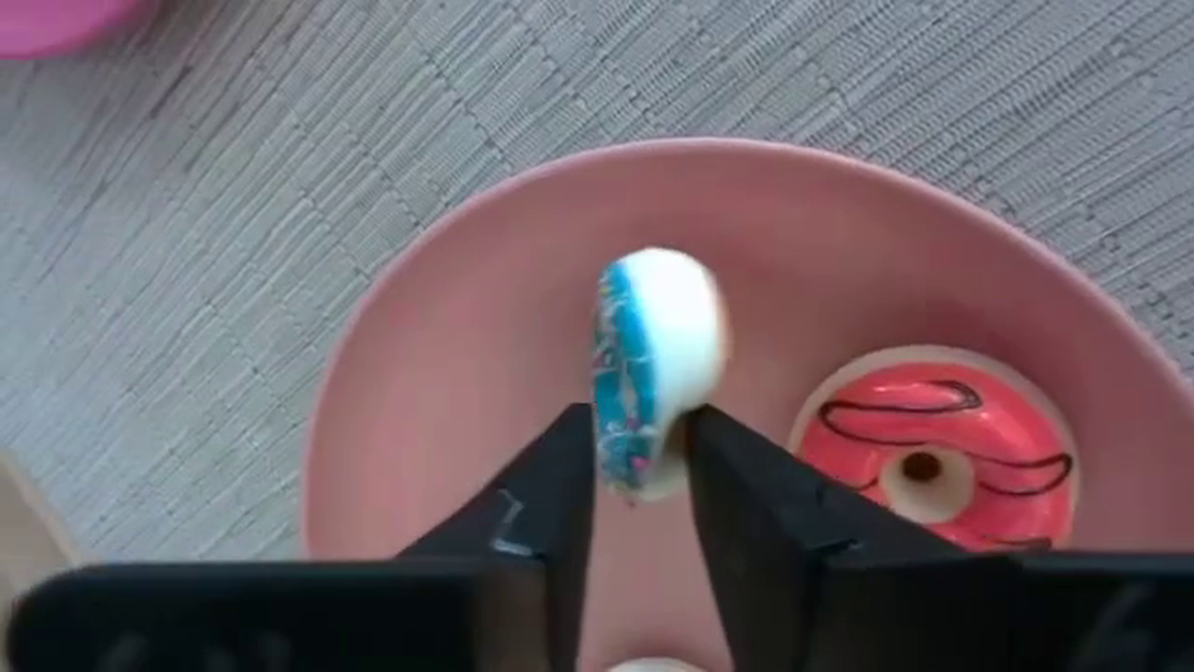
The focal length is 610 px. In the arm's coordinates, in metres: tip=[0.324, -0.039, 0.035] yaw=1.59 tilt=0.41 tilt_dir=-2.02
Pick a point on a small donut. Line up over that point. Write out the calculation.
Small donut: at (930, 428)
Spot straight below the gripper: (653, 439)
Offset right in the image ≈ 0.047 m
Offset up in the image ≈ 0.002 m
Image right, in the arm's axes = (cos(yaw), sin(yaw)) = (cos(1.59), sin(1.59)) = (-0.019, 1.000)
Image up, in the arm's axes = (-sin(yaw), cos(yaw)) = (-1.000, -0.019)
Move = offset right × image right + offset up × image up = 0.047 × (-0.019, 1.000) + 0.002 × (-1.000, -0.019) = (-0.003, 0.047) m
Target = tip + move = (0.324, -0.039) + (-0.003, 0.047) = (0.321, 0.008) m
Distance to move = √((-0.003)² + 0.047²) = 0.047 m
Already lined up (within 0.02 m)? 0.047 ≥ 0.02, so no
